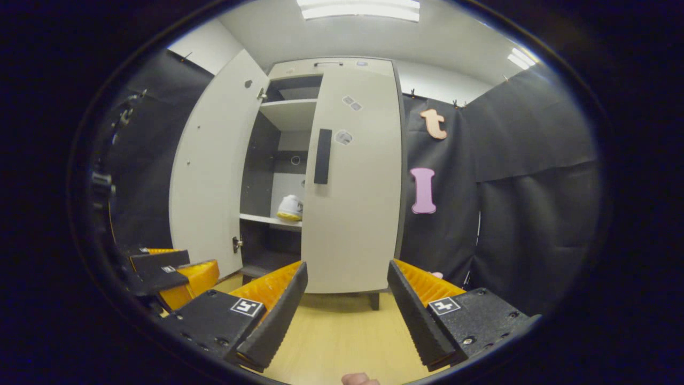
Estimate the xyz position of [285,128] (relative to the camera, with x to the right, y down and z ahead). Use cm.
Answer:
(-28.3, -37.5, 73.1)

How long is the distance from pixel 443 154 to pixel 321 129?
0.902 m

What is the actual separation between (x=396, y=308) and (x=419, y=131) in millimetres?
1120

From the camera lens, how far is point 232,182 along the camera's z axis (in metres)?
0.439

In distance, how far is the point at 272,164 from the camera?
0.726 meters

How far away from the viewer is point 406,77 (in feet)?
3.526

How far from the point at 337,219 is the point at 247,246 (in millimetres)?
353

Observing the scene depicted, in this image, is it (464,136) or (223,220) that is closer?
(223,220)

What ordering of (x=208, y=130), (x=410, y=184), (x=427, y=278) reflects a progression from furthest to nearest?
1. (x=410, y=184)
2. (x=208, y=130)
3. (x=427, y=278)

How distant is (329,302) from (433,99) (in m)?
1.612

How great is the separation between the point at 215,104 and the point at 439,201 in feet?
3.853

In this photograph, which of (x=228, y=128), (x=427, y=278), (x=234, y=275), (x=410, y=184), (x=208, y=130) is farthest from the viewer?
(x=410, y=184)

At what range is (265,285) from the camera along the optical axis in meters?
0.099

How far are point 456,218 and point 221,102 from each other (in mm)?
1306

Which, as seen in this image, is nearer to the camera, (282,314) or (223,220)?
(282,314)

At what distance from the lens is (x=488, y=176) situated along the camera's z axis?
2.676 ft

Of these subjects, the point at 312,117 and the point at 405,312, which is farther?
the point at 312,117

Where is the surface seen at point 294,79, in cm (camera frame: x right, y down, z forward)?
(-20.3, -55.3, 53.0)

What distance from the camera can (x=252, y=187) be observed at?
572mm

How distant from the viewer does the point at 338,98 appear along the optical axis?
1.470 ft

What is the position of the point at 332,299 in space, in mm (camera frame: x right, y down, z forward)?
(-39, 400, 489)

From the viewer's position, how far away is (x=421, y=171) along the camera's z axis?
3.130ft

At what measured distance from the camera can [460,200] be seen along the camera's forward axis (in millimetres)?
927
